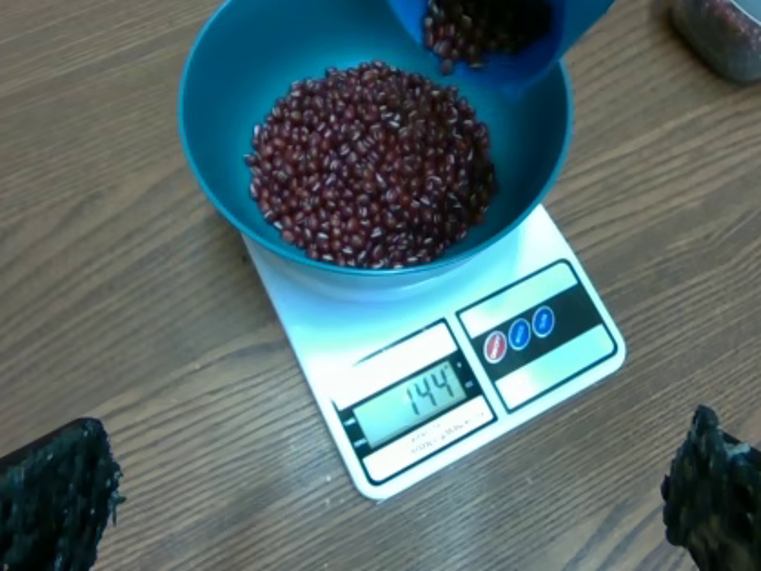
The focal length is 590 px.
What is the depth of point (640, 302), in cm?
32.4
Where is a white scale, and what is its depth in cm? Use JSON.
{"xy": [440, 355], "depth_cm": 29.0}
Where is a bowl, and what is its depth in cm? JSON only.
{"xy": [306, 22], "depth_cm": 29.8}
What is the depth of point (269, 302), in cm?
31.6
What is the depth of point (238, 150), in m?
0.288
